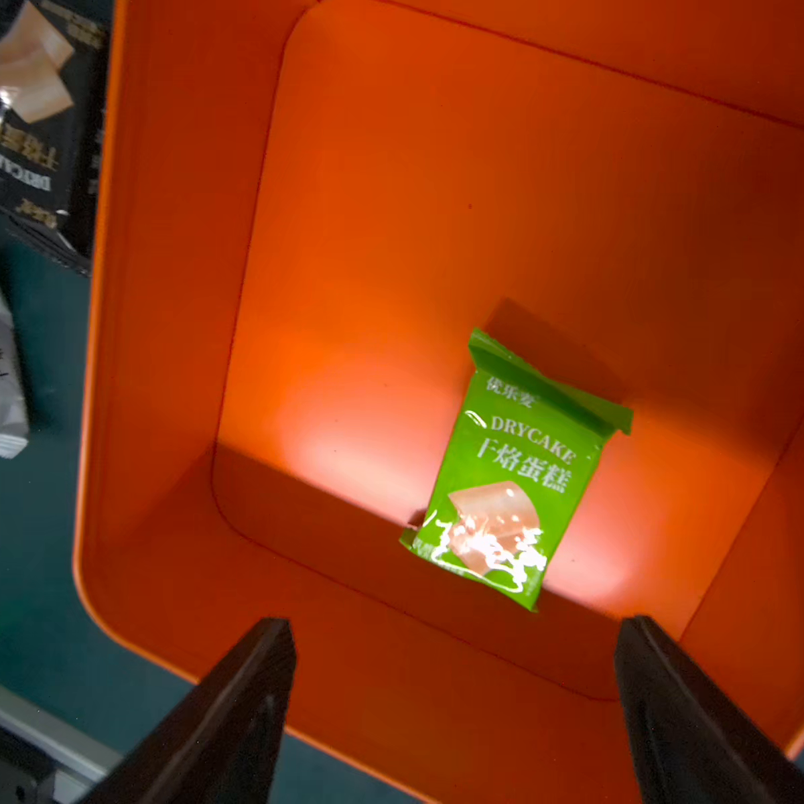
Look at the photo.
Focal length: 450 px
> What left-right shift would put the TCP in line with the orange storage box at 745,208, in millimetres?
83 millimetres to the right
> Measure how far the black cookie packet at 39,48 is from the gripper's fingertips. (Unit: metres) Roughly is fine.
0.21 metres
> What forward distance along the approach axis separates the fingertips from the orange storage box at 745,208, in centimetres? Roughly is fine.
8 centimetres
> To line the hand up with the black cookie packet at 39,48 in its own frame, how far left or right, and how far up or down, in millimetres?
136 millimetres to the left / 117 millimetres up
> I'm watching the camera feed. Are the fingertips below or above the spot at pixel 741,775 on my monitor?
above
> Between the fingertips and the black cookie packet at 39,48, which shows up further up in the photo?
the black cookie packet at 39,48
